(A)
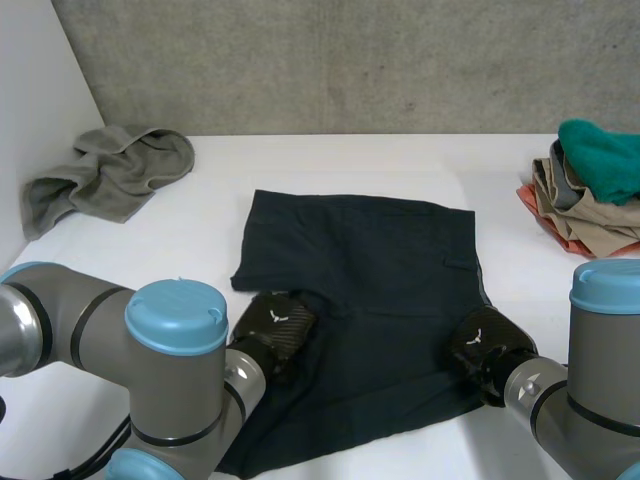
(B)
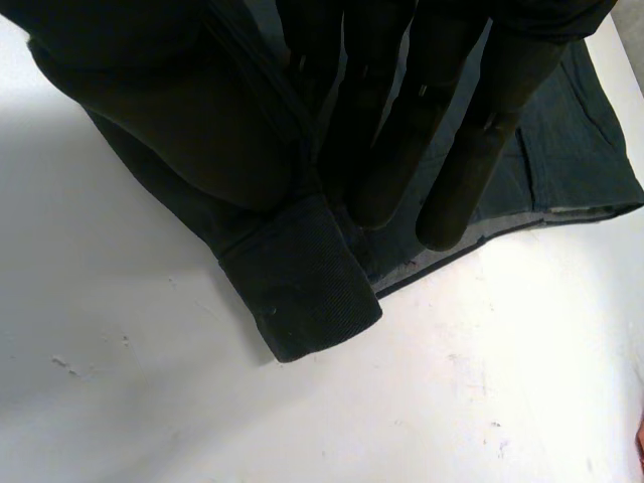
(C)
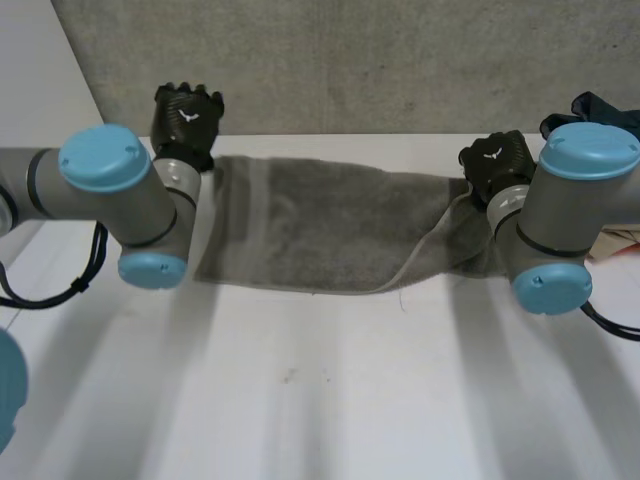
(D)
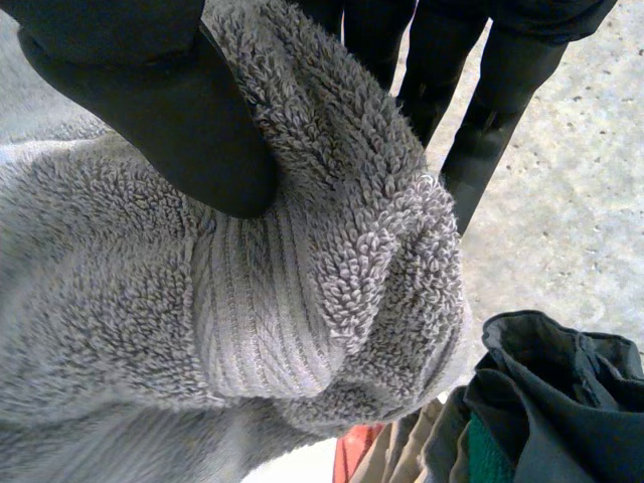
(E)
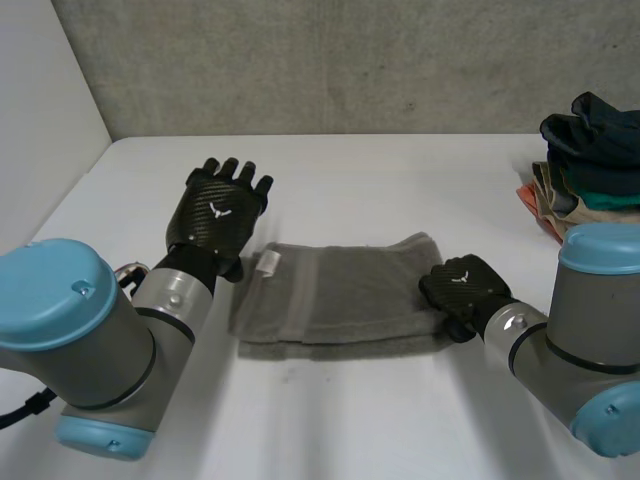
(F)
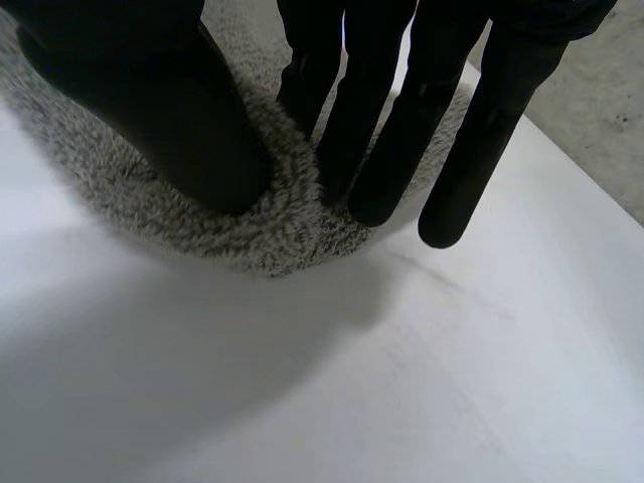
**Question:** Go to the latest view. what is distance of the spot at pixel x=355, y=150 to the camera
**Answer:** 13.7 cm.

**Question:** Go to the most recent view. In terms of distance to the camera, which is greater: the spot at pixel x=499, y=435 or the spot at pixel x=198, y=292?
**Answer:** The spot at pixel x=499, y=435.

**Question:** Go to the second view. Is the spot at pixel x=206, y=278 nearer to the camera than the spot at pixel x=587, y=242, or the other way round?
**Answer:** The spot at pixel x=206, y=278.

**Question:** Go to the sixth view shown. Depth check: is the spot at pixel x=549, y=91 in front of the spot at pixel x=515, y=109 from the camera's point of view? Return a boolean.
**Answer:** False

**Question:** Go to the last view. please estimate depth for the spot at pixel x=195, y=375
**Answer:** 11.4 cm.

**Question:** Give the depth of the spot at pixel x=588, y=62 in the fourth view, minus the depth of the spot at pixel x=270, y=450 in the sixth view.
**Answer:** 35.2 cm.

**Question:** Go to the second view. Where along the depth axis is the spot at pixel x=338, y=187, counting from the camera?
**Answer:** 13.4 cm.

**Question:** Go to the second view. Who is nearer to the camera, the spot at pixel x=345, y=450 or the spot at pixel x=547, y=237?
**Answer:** The spot at pixel x=345, y=450.

